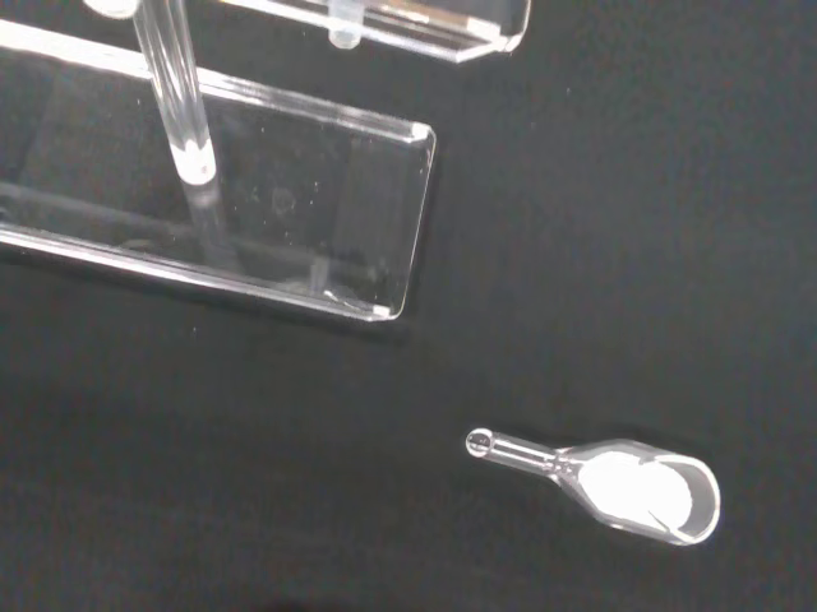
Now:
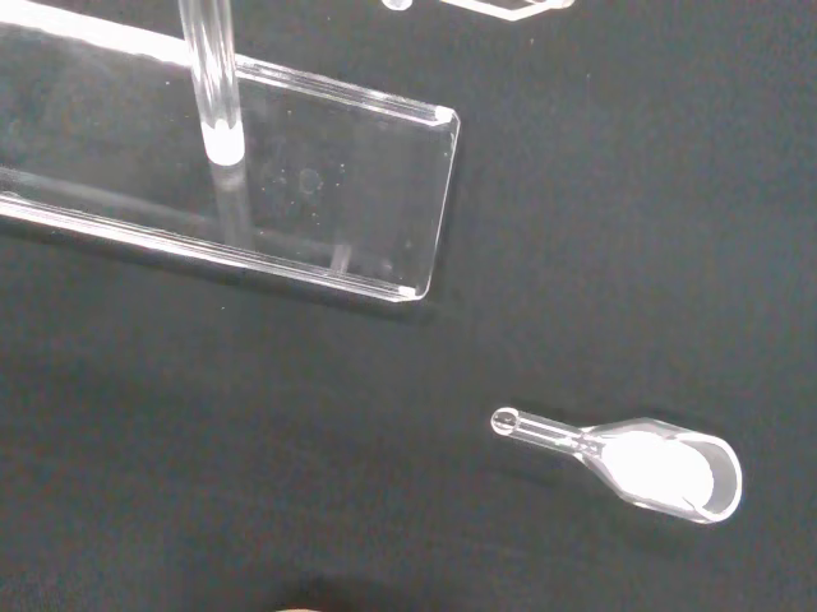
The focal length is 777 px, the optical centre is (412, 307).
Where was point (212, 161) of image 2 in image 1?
[183, 180]
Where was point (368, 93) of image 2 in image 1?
[343, 110]
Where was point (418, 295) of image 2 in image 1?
[392, 314]
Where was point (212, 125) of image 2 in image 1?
[181, 146]
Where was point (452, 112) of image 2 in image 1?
[428, 129]
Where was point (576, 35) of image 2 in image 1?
[556, 47]
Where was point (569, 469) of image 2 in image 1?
[545, 490]
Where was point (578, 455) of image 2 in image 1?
[554, 477]
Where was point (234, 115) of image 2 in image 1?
[202, 136]
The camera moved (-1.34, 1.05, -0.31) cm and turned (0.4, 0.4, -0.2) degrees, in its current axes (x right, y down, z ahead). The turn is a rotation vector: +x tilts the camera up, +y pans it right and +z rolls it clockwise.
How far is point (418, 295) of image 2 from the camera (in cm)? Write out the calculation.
Same point in image 1: (392, 314)
Lens distortion: small
With the camera's turn undone = (392, 314) rotated by (-0.4, -0.4, 0.2) degrees = (387, 319)
Disparity in x = 387 - 418 = -31 px
Pixels from centre = 387 - 412 = -25 px
Depth = (focal length * move right - pixels from centre * move ahead) / disparity = (777 * (-1.34) - (-25) * (-0.31)) / (-31) = (-1041.18 - 7.75) / (-31) = -1048.93 / (-31) = 33.8 cm
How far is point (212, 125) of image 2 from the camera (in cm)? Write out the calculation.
Same point in image 1: (181, 146)
Lens distortion: small
With the camera's turn undone = (181, 146) rotated by (-0.4, -0.4, 0.2) degrees = (176, 151)
Disparity in x = 176 - 212 = -36 px
Pixels from centre = 176 - 412 = -236 px
Depth = (focal length * move right - pixels from centre * move ahead) / disparity = (777 * (-1.34) - (-236) * (-0.31)) / (-36) = (-1041.18 - 73.16) / (-36) = -1114.34 / (-36) = 31.0 cm
